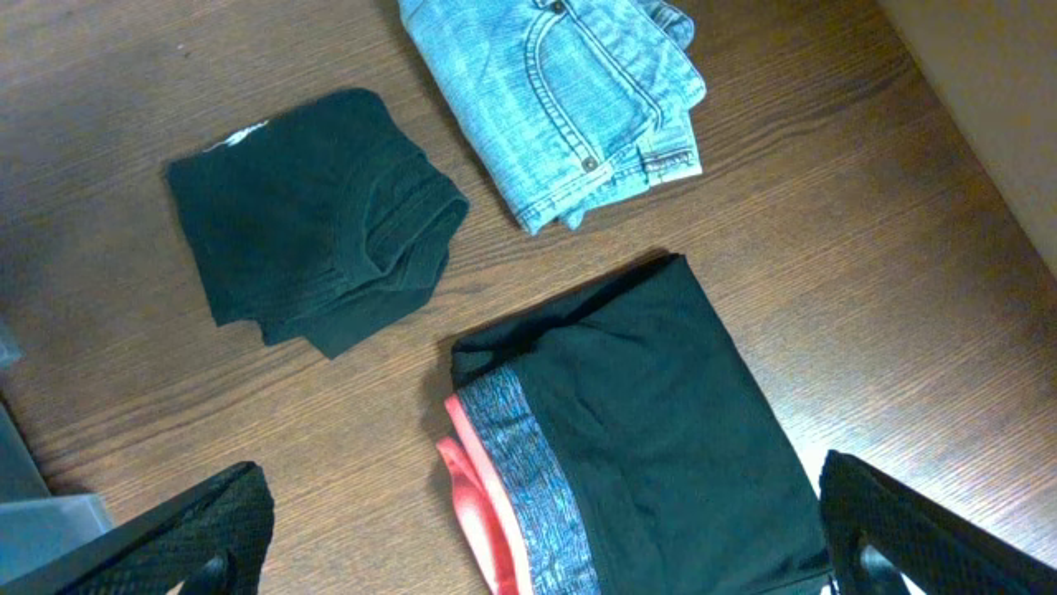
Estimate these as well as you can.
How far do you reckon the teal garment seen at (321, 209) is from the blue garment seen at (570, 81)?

That's roughly 181 mm.

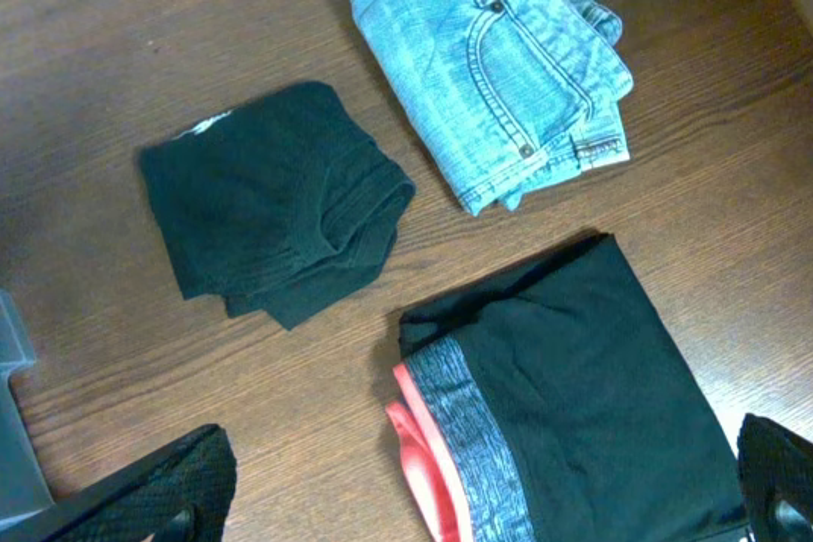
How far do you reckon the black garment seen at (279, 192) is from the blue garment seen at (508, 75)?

That's roughly 181 mm.

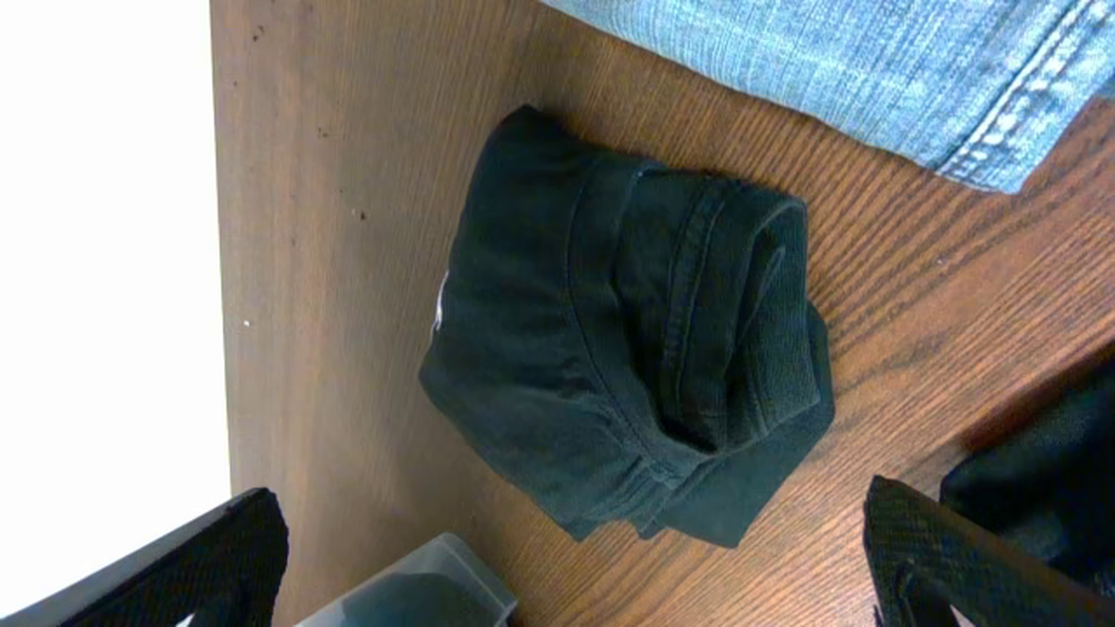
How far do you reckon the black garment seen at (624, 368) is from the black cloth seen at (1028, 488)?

That's roughly 114 mm.

